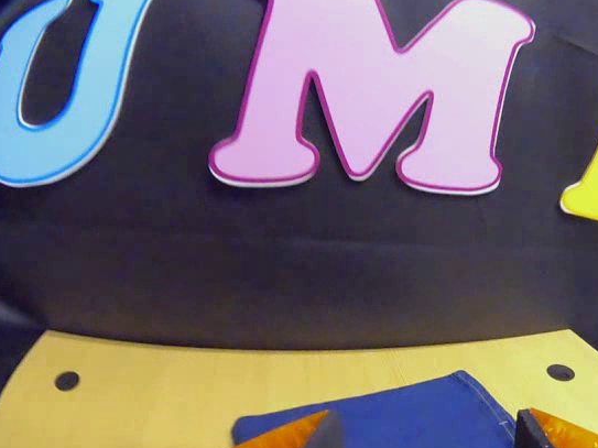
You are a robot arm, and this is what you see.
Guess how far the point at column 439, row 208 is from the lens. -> 39.6 centimetres
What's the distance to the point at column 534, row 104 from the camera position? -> 34.0 centimetres
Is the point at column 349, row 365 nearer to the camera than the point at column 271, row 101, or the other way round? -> the point at column 271, row 101
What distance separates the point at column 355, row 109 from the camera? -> 33.6 centimetres
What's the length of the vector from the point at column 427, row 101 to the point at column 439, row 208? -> 14.7 centimetres
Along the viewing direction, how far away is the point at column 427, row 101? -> 33.6 centimetres
